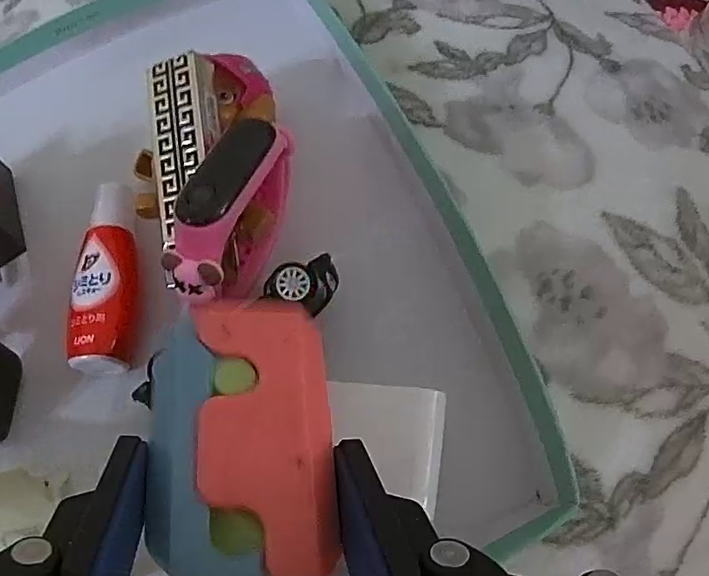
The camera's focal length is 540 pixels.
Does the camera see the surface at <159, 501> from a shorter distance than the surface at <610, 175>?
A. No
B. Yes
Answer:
B.
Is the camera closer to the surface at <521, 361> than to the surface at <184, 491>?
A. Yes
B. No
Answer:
B.
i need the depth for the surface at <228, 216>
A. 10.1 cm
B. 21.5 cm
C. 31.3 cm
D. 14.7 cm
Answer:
D.
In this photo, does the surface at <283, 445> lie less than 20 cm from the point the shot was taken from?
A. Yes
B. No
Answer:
A.
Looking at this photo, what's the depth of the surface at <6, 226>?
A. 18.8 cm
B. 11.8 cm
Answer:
A.
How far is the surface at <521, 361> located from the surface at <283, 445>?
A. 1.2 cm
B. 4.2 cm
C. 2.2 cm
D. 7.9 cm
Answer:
D.
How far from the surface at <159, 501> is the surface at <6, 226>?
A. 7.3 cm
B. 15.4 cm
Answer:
B.
